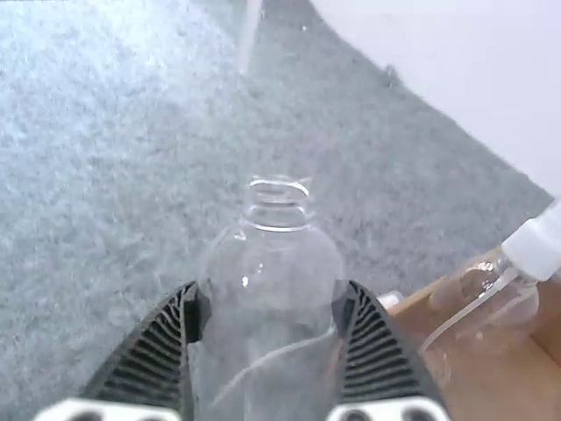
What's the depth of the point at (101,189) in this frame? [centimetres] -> 31.9 cm.
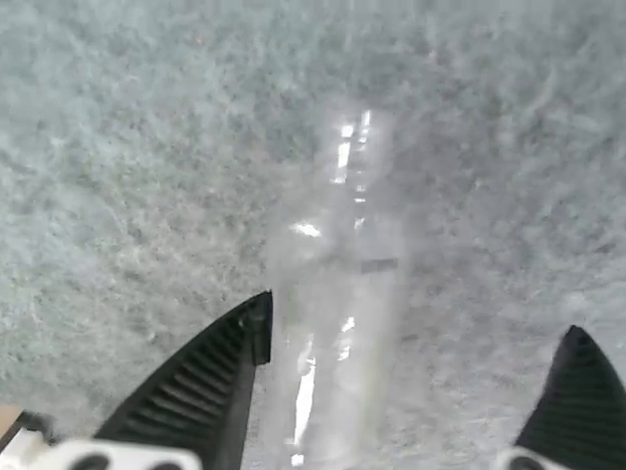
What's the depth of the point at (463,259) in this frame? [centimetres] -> 14.8 cm.
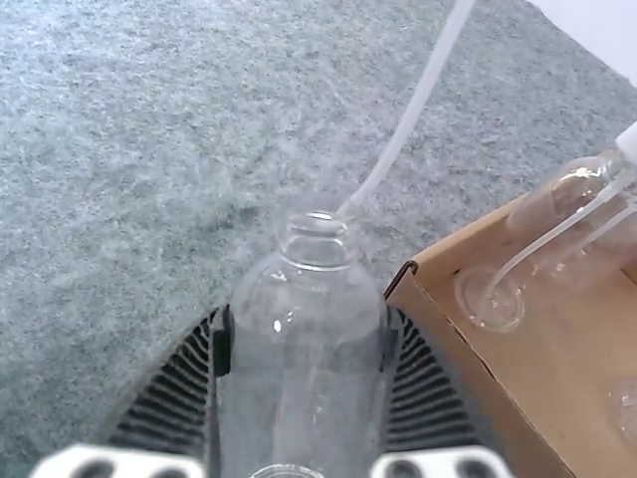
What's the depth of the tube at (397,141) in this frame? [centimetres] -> 34.8 cm.
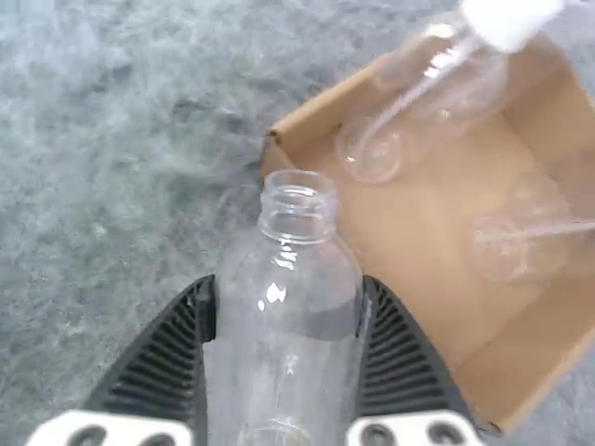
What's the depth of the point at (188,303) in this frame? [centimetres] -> 11.8 cm.
